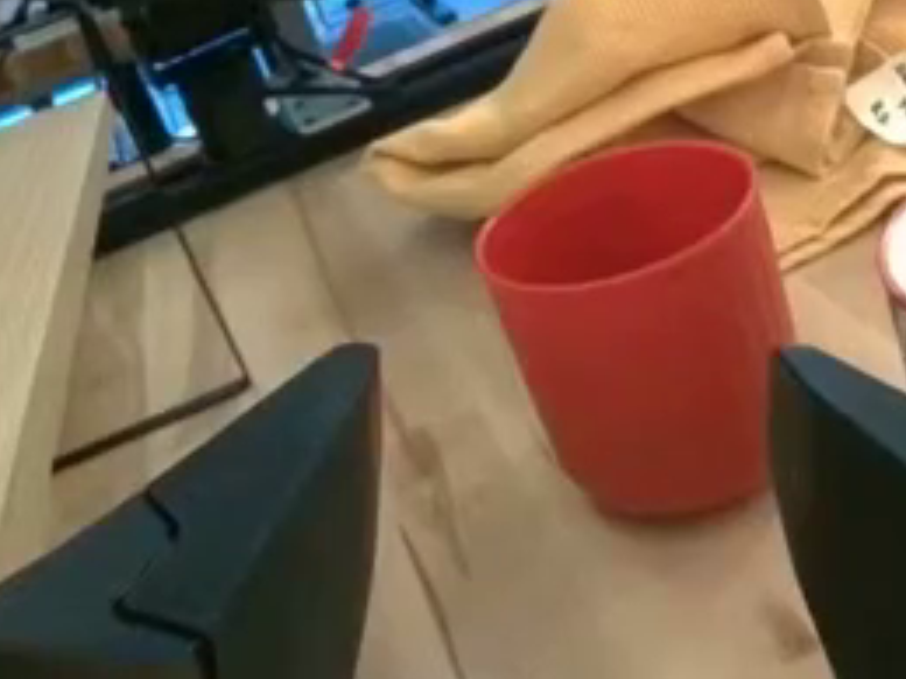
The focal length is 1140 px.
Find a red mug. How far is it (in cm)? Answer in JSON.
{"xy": [620, 383], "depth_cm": 31.2}
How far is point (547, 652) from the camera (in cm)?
31.3
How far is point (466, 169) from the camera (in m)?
0.54
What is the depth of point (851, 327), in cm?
40.0
